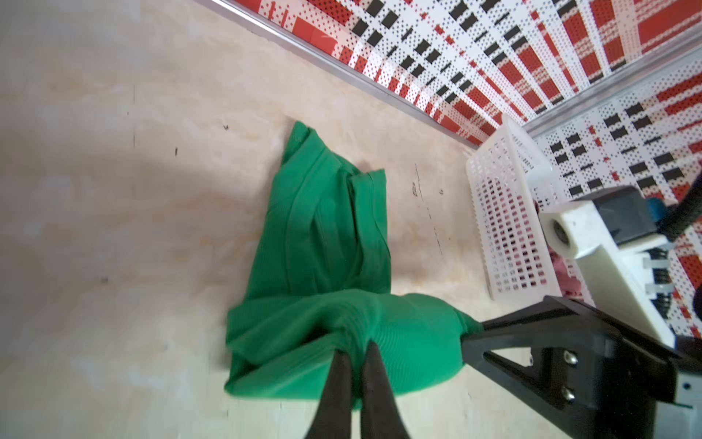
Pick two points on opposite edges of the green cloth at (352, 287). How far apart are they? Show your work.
True span: about 18.0 cm
Endpoints: (256, 255), (479, 330)
Span in the image = sqrt((479 - 256)^2 + (330 - 255)^2) = 235 px
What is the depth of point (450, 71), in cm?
47.2
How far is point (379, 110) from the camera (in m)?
0.394
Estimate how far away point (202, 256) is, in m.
0.181
